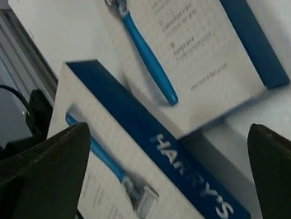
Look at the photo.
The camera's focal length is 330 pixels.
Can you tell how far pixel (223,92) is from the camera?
20.5cm.

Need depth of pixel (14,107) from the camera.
57.2cm.

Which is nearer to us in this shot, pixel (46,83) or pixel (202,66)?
pixel (202,66)

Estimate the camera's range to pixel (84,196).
Roughly 29.0cm.

